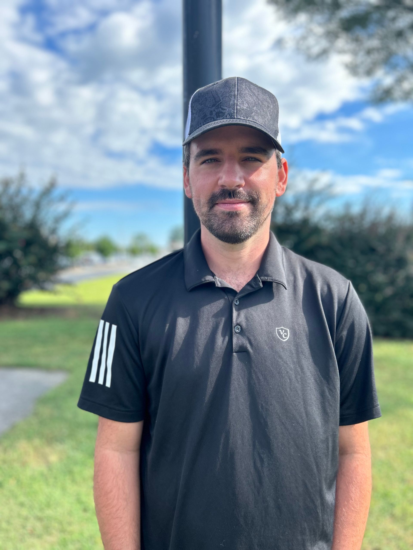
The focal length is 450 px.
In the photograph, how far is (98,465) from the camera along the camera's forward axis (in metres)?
1.57

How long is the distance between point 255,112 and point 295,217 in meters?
8.65

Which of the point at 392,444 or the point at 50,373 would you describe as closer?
the point at 392,444

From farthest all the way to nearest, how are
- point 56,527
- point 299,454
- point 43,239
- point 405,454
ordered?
1. point 43,239
2. point 405,454
3. point 56,527
4. point 299,454

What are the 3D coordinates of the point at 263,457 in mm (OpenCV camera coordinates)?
(183, 586, 1438)

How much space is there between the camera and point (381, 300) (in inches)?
385

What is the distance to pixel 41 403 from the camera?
524 centimetres

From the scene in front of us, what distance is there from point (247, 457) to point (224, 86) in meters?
1.26

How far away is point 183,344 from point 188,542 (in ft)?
2.09

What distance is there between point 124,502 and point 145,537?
0.52ft

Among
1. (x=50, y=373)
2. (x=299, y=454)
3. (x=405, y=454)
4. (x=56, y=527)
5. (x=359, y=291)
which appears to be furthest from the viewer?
(x=359, y=291)

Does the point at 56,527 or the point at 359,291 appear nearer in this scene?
the point at 56,527

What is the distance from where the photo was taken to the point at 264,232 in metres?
1.70

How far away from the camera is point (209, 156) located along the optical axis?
1.58 metres

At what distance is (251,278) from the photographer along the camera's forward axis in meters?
1.61

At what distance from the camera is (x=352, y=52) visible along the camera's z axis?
11328 mm

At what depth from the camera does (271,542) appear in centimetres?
142

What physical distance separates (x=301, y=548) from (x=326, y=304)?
2.65 feet

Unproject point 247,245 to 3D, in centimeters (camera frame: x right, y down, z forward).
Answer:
(15, -11, 165)

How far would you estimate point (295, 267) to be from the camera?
170 centimetres

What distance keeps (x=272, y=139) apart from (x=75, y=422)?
4.16m

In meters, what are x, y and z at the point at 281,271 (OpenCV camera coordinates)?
(0.27, -0.01, 1.64)

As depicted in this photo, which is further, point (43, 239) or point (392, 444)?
point (43, 239)
